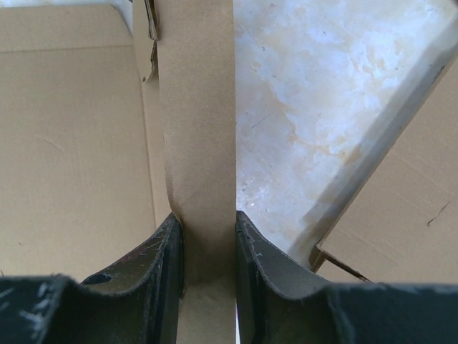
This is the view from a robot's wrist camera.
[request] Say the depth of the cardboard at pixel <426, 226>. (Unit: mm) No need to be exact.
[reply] Looks like 234 mm.
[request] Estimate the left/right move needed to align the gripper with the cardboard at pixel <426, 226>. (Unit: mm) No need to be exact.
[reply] Something like 164 mm right.
